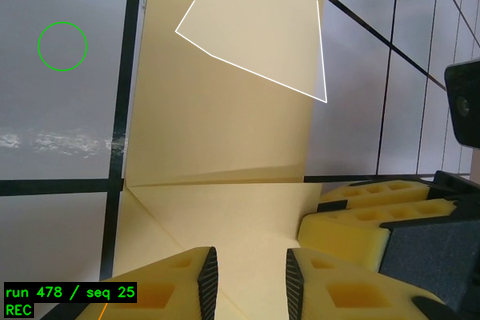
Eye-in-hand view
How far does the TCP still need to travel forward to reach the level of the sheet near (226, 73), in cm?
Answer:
6 cm
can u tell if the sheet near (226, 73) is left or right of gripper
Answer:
left
